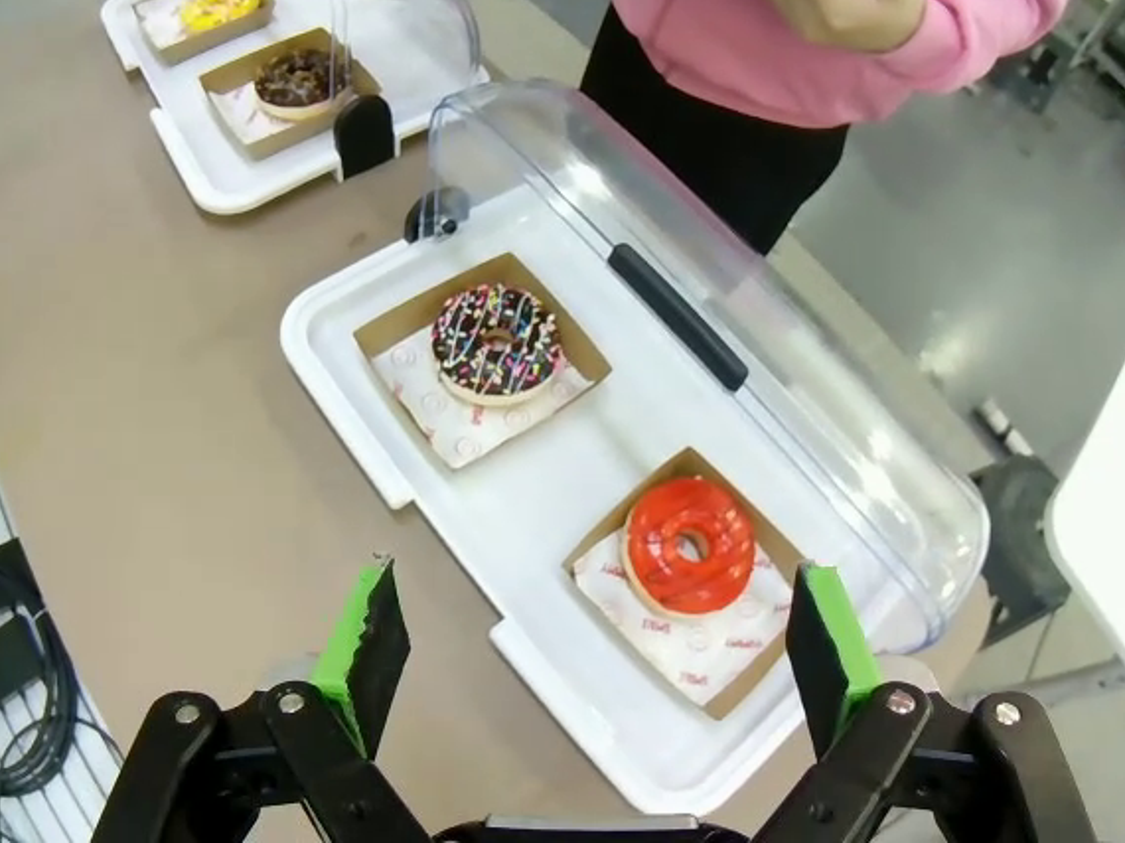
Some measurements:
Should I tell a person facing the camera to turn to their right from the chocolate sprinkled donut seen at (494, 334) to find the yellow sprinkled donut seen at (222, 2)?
Yes.
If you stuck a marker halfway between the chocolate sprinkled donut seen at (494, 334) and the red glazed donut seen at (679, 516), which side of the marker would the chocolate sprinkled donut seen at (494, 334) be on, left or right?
Left.
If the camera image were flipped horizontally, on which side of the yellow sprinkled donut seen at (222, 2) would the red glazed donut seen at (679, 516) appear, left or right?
Left.
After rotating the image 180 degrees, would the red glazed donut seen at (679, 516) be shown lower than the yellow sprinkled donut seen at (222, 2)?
No.
